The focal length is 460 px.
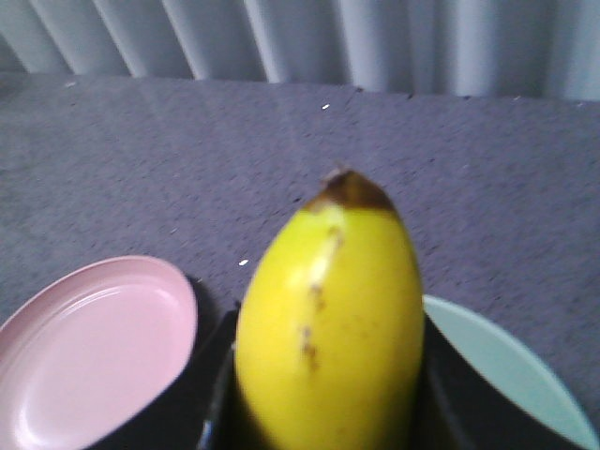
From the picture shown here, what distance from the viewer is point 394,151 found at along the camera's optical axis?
18.89 inches

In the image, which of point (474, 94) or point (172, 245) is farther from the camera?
point (474, 94)

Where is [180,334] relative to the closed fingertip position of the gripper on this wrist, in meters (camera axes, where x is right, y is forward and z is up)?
(-0.100, 0.256, -0.064)

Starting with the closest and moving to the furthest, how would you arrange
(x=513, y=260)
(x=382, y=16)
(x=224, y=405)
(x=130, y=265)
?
(x=224, y=405)
(x=513, y=260)
(x=130, y=265)
(x=382, y=16)

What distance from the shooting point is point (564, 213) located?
1.217ft

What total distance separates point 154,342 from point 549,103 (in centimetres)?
43.9

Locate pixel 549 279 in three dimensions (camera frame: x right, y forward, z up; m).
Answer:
(0.178, 0.334, -0.047)

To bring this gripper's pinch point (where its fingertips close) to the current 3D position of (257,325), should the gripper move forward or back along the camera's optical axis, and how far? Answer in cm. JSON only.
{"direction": "back", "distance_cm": 3.3}

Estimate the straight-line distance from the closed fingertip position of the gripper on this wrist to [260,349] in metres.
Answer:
0.038

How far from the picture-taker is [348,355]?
77 mm

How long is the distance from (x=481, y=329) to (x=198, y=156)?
43.0 centimetres

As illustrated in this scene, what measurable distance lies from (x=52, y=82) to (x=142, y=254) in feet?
1.950

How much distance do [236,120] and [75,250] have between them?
25.2 cm

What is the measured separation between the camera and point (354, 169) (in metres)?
0.477

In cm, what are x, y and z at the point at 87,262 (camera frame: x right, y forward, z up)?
(-22.4, 47.9, -4.8)

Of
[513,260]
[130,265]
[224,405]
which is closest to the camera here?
[224,405]

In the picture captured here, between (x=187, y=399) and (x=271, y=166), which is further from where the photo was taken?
(x=271, y=166)

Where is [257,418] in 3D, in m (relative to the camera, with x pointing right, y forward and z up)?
(-0.007, 0.069, -0.031)

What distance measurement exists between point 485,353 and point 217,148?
16.67 inches

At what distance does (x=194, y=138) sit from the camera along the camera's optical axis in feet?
1.976

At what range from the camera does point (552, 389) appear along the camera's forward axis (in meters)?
0.198

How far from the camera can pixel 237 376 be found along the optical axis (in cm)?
8.6

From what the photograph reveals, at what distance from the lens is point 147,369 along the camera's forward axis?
0.361m

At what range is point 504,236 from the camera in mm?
370

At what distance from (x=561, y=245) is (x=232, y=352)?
0.334 meters

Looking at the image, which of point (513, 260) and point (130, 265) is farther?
point (130, 265)

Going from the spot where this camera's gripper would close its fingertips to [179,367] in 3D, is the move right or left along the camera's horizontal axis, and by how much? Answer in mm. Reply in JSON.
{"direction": "left", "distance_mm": 96}
